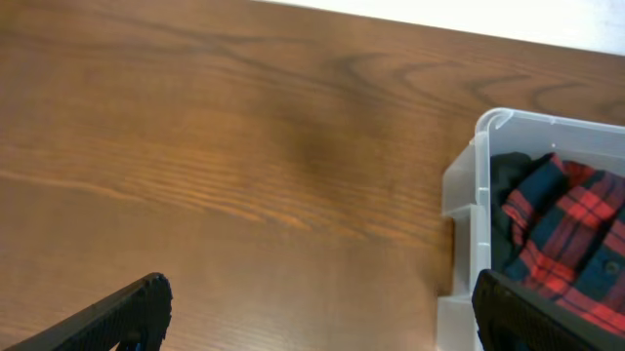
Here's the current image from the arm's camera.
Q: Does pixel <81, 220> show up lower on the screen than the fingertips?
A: no
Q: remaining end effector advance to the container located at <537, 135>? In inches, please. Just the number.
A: 9.4
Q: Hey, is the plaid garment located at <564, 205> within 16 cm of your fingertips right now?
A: no
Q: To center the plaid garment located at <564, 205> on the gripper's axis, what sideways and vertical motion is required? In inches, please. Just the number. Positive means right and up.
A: 9.8, -3.6
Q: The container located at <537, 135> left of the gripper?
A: no
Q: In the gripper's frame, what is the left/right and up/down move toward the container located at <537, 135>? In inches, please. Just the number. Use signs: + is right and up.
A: 9.0, -1.2
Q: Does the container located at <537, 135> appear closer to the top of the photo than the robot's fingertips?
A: yes
